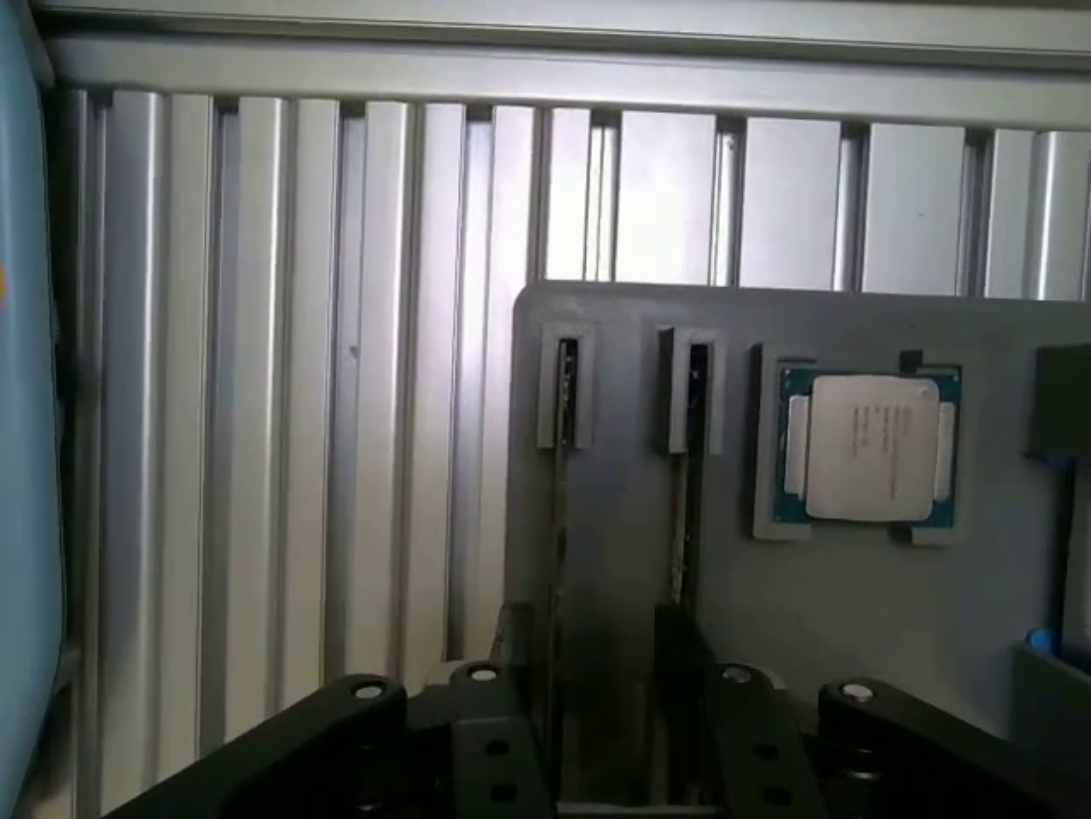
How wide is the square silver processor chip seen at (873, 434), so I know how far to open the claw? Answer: My estimate is 3.8 centimeters.
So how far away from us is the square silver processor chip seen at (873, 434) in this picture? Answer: The camera is 19.3 centimeters from the square silver processor chip seen at (873, 434).
